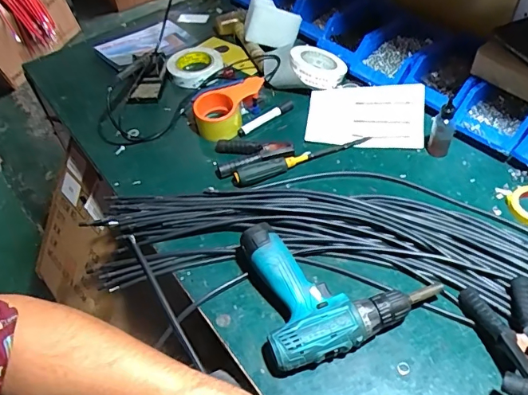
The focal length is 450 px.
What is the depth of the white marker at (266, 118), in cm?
87.7
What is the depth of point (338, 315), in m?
0.576
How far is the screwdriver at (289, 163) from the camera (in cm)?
78.3
